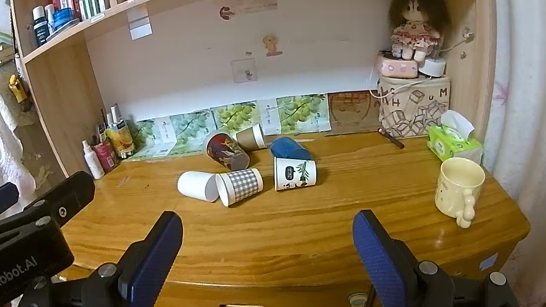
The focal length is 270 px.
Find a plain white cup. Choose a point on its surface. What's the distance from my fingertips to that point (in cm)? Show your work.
Where the fingertips would meet: at (271, 216), depth ≈ 12.9 cm
Plain white cup: at (198, 185), depth ≈ 54.5 cm
Ahead = object depth - fingertip depth = 54.5 - 12.9 = 41.6 cm
Right of the fingertips ≈ -14.9 cm
Down from the fingertips ≈ 5.4 cm
Total distance = √(ahead² + right² + down²) = √(41.6² + (-14.9)² + 5.4²) = 44.5 cm
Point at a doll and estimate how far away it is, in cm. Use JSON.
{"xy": [419, 16], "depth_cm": 54.6}
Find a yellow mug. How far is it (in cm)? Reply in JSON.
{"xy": [459, 189], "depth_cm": 35.5}
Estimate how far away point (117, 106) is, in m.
0.831
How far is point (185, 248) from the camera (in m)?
0.452
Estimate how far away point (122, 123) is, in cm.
80.3
